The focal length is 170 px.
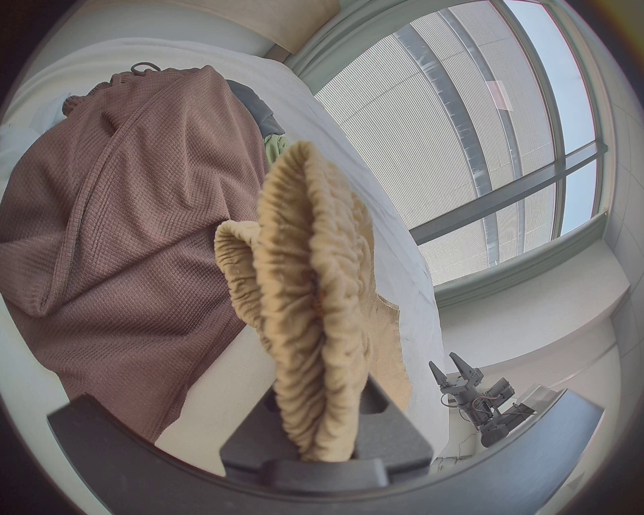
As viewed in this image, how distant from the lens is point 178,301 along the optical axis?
3.96 inches

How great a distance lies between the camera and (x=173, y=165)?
3.56 inches

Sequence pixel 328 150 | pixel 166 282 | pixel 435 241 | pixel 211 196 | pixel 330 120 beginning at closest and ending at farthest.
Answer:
pixel 166 282, pixel 211 196, pixel 328 150, pixel 330 120, pixel 435 241

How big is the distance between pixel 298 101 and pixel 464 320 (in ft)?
7.796

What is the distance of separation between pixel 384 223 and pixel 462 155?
0.975 meters

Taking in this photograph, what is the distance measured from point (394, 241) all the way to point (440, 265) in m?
1.209

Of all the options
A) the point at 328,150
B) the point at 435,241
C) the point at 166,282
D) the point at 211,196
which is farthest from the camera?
the point at 435,241

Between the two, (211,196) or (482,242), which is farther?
(482,242)

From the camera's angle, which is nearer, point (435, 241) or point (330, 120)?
point (330, 120)

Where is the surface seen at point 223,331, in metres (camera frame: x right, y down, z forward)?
(-0.085, 0.063, 0.131)

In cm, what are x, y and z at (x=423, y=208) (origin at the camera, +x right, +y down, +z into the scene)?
(84.7, -42.0, 130.6)

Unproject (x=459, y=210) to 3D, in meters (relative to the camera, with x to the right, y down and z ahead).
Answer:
(1.160, -0.400, 1.205)

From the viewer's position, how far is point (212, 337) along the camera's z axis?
119mm

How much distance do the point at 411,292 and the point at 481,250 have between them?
1.359 m

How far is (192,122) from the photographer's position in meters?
0.098

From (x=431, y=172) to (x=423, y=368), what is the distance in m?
1.265

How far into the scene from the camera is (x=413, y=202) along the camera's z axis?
4.230 ft

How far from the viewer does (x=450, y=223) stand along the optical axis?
123.1cm

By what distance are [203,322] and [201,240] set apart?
0.214 feet

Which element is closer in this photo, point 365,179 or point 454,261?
point 365,179

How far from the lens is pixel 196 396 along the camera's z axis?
96 millimetres

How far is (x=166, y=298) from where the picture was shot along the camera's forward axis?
94 millimetres

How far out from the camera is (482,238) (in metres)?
1.231
